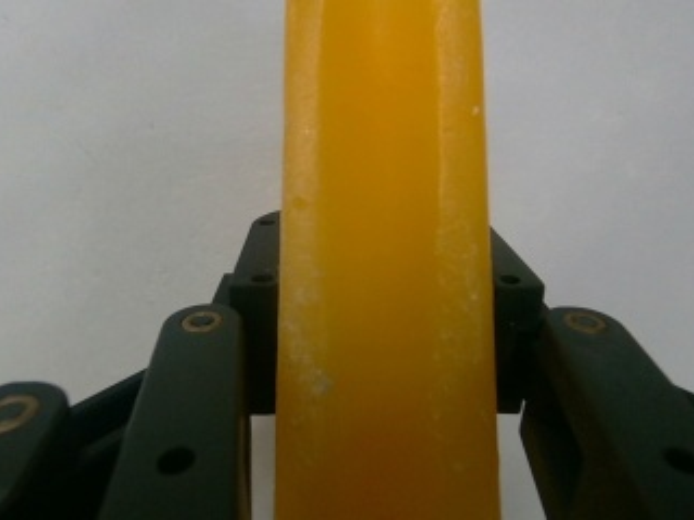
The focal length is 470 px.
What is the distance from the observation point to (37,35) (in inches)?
5.49

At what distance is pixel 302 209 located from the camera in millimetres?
75

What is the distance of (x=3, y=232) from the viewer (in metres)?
0.131

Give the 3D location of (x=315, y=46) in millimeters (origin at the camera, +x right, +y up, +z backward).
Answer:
(-5, 35, -78)

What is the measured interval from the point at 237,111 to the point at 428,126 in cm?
8.2

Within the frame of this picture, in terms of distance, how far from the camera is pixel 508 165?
5.61 inches

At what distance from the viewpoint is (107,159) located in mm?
136

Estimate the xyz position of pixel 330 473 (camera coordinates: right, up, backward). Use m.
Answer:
(-0.002, -0.031, -0.069)

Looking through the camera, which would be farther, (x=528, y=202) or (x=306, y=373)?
(x=528, y=202)

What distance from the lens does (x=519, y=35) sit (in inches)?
5.86

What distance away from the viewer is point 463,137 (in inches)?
3.01

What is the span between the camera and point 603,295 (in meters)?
0.139

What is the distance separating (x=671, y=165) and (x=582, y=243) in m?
0.039

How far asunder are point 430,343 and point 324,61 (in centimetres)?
4.8

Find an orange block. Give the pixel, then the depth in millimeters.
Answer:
[387,261], 73 millimeters

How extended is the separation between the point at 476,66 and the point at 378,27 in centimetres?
1.8

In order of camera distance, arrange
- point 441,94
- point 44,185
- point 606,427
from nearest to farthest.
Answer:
point 606,427 < point 441,94 < point 44,185

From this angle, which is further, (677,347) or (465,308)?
(677,347)
